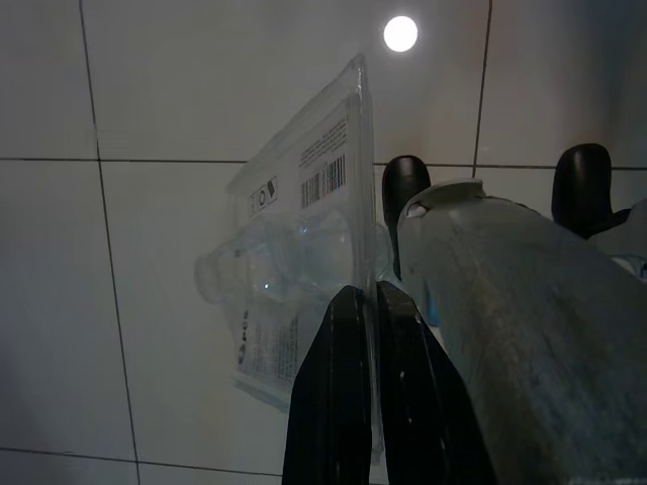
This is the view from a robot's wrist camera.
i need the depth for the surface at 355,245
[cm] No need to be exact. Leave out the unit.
11
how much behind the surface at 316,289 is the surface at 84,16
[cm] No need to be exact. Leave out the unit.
46
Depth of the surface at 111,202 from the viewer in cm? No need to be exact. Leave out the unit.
70
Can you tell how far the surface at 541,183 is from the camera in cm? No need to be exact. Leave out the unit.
63
